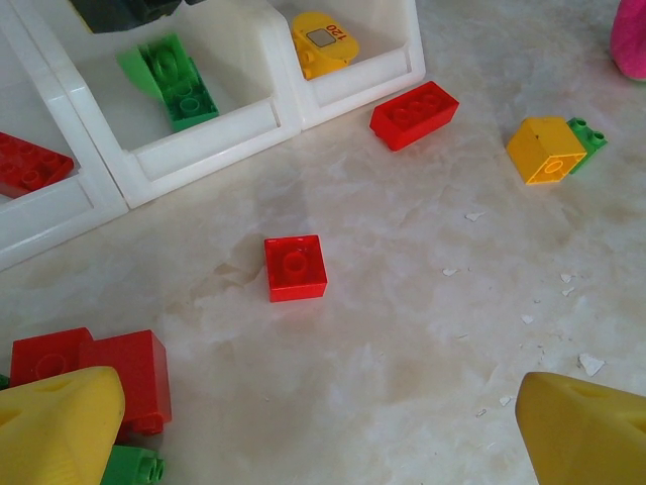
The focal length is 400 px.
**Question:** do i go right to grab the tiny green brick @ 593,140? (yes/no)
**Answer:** Yes

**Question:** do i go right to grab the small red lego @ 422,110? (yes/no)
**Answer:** Yes

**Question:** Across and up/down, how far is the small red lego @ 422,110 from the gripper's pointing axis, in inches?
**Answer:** 3.1 inches to the right and 1.3 inches up

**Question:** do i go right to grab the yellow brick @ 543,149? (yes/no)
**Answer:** Yes

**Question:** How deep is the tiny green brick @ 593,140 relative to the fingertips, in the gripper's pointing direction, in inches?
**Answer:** 9.0 inches

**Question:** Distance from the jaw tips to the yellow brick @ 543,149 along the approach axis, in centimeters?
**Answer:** 21.6 centimeters

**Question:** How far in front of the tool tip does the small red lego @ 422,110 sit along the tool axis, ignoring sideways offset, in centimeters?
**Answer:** 24.8 centimeters

